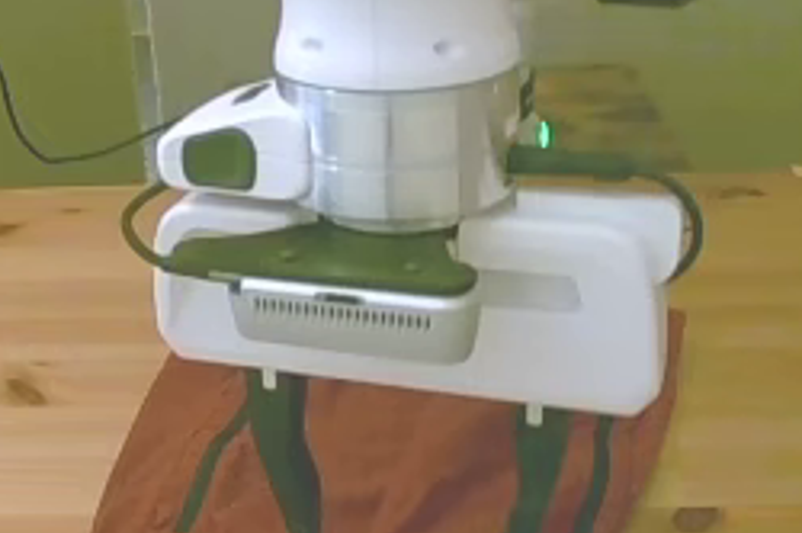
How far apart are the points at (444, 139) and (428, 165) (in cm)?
1.0
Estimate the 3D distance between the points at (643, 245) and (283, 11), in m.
0.15
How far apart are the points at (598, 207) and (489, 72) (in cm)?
6.0
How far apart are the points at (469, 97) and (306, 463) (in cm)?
18.5
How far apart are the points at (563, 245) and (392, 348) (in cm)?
7.8
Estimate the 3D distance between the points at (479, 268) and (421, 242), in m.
0.03
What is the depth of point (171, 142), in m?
0.47
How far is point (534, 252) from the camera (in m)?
0.45
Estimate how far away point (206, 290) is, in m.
0.50
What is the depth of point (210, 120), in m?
0.47
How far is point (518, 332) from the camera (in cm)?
46.3
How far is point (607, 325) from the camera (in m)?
0.45
